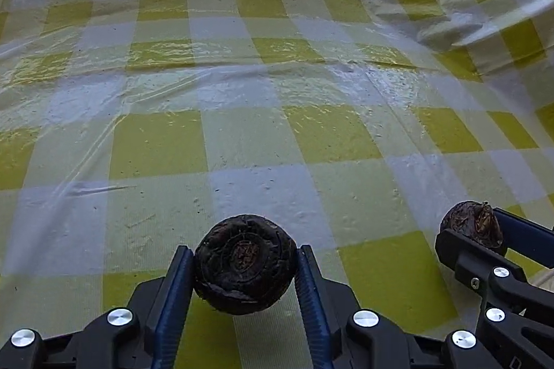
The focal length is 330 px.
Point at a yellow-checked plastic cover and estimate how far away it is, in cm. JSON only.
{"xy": [49, 88], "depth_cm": 22.7}
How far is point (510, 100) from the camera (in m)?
0.30
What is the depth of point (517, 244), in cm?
13.2
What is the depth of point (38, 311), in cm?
12.1
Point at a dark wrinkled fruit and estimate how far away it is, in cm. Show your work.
Location: (245, 263)
Endpoints: (213, 305), (275, 224)
Apparent span = √((275 - 213)² + (305 - 224)²) = 102 px
Actual span ≈ 3.8 cm
Distance = focal length × actual span / apparent span = 330 × 3.8 / 102 = 12.3 cm
